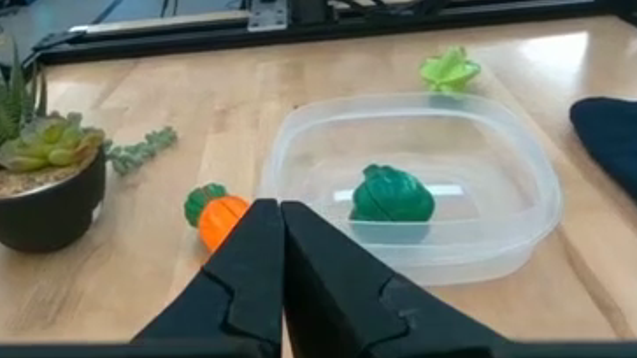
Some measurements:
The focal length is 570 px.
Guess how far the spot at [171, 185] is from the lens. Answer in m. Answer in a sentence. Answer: The depth of the spot at [171, 185] is 0.450 meters.
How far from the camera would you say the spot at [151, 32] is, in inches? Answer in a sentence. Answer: The spot at [151, 32] is at a depth of 29.8 inches.
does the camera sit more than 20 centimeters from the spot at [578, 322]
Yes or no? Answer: Yes
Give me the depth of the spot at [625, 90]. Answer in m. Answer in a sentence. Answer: The distance between the lens and the spot at [625, 90] is 0.548 meters.
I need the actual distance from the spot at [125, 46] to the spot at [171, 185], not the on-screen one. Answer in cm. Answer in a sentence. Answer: The segment joining the spot at [125, 46] and the spot at [171, 185] has a length of 35.5 centimeters.
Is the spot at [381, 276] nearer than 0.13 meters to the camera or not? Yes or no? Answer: Yes
